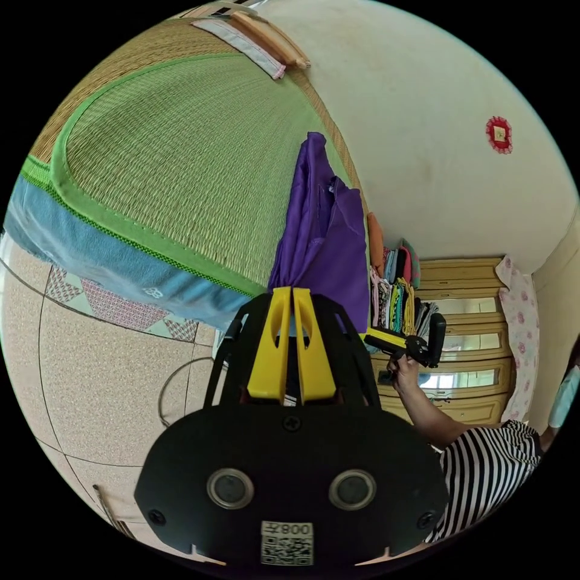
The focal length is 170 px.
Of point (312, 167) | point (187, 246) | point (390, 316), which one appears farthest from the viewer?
point (390, 316)

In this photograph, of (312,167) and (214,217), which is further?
(312,167)

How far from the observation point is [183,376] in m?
0.509

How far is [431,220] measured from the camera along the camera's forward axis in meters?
0.924

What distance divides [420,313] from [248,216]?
134.8 centimetres

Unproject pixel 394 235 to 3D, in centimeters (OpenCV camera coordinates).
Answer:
(86.1, -48.5, 120.6)

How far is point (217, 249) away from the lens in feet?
0.410

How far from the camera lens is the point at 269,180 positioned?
185 mm

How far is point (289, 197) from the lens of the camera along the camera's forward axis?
22.3 cm

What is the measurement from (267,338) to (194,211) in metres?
0.108

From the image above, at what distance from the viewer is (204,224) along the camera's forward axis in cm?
11.5

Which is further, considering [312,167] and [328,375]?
[312,167]

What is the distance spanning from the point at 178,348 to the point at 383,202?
136.8 cm

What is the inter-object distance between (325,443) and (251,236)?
162 millimetres

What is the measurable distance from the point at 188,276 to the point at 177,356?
55.9cm

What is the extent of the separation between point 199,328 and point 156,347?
17.7cm

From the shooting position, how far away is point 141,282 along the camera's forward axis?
10.3 centimetres

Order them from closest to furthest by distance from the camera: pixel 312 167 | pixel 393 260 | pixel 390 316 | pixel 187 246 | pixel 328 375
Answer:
1. pixel 328 375
2. pixel 187 246
3. pixel 312 167
4. pixel 390 316
5. pixel 393 260

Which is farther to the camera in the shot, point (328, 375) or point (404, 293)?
point (404, 293)

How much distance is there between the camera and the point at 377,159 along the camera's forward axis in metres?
0.664

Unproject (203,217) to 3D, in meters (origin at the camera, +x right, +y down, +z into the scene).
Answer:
(-0.069, -0.060, 0.115)

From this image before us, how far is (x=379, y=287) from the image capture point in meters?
0.877

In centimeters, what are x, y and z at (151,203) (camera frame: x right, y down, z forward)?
(-9.2, -5.9, 7.8)
